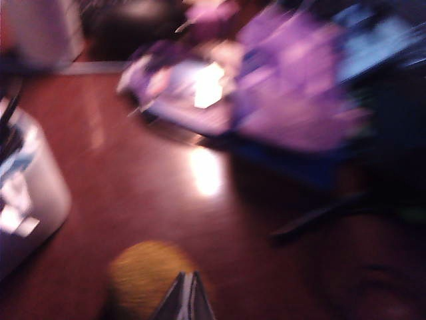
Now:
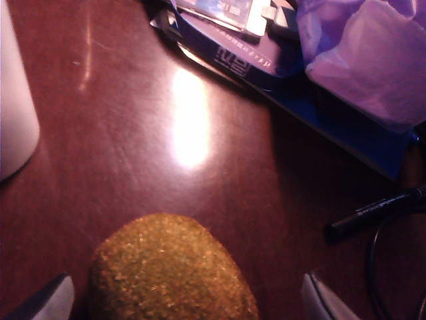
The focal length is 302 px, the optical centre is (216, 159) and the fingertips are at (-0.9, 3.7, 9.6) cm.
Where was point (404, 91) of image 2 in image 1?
[317, 129]
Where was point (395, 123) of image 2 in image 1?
[315, 151]
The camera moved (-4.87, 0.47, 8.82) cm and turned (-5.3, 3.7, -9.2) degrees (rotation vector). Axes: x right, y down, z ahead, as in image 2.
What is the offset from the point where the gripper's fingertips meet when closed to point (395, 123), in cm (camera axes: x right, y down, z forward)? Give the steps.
Match in image 1: (315, 151)
Lens distortion: small
Corrected for the turn = (315, 151) rotated by (5.3, -3.7, 9.2) degrees = (296, 138)
Shift in x = 296 − 395 = -99 px
Pixels from centre = 296 − 216 = 80 px
Depth = (focal length × move right − pixels from centre × move ahead) / shift = (302 × (-4.87) − 80 × 8.82) / (-99) = (-1470.74 − 705.6) / (-99) = -2176.34 / (-99) = 22.0 cm
Right of the camera = (x − centre x) × depth / focal length = (395 − 216) × 22.0 / 302 = 13.0 cm
Down from the camera = (y − centre y) × depth / focal length = (123 − 159) × 22.0 / 302 = -2.6 cm
From the fingertips = (right, down, depth) − fingertips = (13.0, -2.6, 22.0) − (-0.9, 3.7, 9.6) = (13.9, -6.3, 12.4) cm
If I closed now, would that point be between the fingertips? no
